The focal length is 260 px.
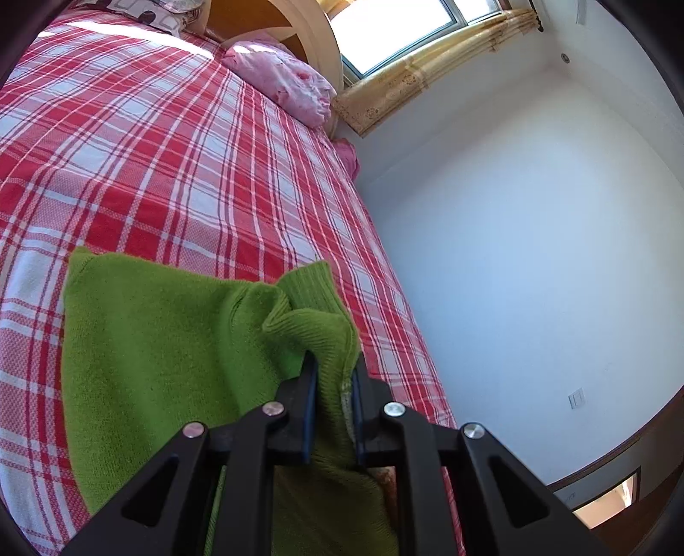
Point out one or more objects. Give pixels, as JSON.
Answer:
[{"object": "green knit sweater", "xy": [171, 364]}]

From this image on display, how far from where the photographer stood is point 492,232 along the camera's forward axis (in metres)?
1.32

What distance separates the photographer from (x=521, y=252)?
1.19m

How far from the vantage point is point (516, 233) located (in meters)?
1.22

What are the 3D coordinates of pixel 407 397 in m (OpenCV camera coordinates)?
(0.130, 0.187, 0.422)

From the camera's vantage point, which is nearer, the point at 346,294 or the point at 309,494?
the point at 309,494

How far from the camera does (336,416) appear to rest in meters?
0.09

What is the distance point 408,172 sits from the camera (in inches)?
70.02

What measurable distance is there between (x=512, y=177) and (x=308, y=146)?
1344 mm

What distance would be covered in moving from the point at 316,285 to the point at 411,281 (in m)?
1.55

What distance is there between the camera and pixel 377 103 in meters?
1.25

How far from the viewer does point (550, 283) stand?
1060 mm

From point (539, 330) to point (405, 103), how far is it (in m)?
1.58

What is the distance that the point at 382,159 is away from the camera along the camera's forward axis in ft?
5.88

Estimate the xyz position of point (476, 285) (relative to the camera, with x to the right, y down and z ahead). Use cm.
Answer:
(82.0, -3.7, 134.0)

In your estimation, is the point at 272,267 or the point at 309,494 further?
the point at 272,267

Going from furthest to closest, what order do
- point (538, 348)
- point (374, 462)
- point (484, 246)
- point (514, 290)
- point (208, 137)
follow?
point (484, 246)
point (514, 290)
point (538, 348)
point (208, 137)
point (374, 462)

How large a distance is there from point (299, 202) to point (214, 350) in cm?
40.0
